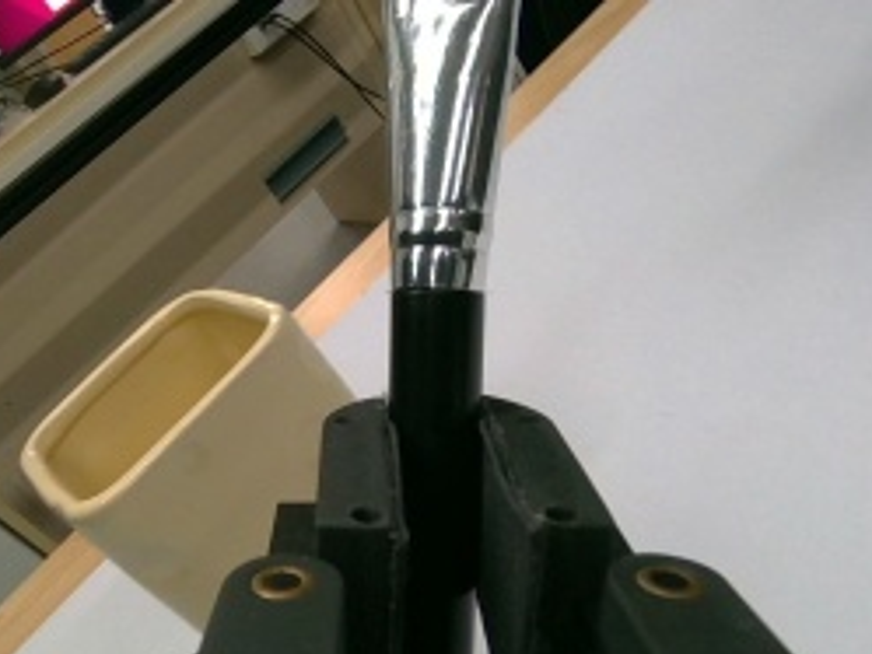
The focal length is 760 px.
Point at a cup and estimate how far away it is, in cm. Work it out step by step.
Position in the image: (166, 459)
Edge pixels: (101, 548), (294, 322)
Apparent span = sqrt((294 - 101)^2 + (548 - 322)^2) = 297 px
Physical span ≈ 7.8 cm
Depth = focal length * physical span / apparent span = 760 * 7.8 / 297 = 20.0 cm
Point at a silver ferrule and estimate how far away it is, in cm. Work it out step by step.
Position in the image: (450, 50)
Edge pixels: (393, 145), (499, 145)
Apparent span = 499 - 393 = 106 px
Physical span ≈ 1.1 cm
Depth = focal length * physical span / apparent span = 760 * 1.1 / 106 = 7.9 cm
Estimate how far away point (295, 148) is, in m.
1.546
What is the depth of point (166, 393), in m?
0.262
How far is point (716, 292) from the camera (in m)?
0.287
